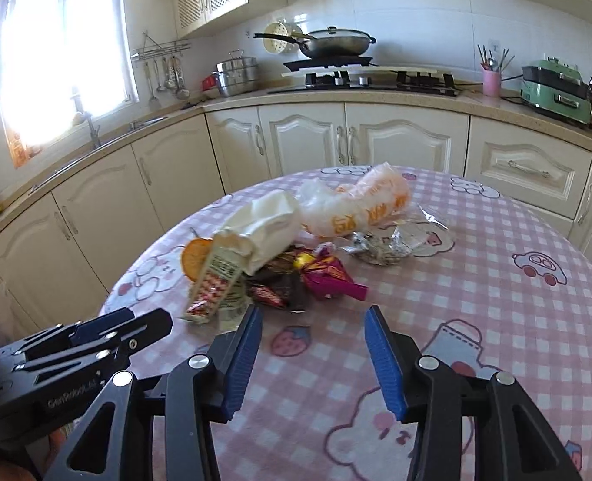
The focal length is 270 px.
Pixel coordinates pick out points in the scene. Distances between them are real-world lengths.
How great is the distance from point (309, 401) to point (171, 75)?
202.5 cm

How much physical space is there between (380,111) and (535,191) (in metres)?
0.54

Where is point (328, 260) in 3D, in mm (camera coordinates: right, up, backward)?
(24, -15, -199)

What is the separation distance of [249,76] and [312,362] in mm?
1668

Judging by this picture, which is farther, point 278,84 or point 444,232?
point 278,84

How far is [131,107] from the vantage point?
135.3 cm

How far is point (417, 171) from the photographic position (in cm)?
37.9

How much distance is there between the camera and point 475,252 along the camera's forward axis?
0.22m

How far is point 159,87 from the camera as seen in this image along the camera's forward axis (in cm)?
144.4

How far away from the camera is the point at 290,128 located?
986 millimetres

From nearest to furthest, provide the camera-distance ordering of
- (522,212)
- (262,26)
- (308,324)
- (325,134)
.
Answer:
(308,324)
(522,212)
(325,134)
(262,26)

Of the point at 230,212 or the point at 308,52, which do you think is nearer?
the point at 230,212

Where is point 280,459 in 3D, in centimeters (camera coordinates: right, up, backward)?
(-1.1, -12.4, -11.5)

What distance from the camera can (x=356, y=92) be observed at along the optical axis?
2.414ft

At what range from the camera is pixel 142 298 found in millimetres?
243

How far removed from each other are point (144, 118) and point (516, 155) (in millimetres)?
1948

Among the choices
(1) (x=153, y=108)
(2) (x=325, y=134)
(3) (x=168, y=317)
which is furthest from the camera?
(1) (x=153, y=108)

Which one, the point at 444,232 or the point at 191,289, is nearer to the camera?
the point at 191,289

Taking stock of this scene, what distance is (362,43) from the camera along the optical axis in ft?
2.90

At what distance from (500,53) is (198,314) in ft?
4.49

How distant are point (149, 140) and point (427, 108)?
1.14m

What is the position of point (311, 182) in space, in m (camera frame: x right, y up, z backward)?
(0.017, 0.062, -0.281)

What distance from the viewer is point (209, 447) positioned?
4.9 centimetres
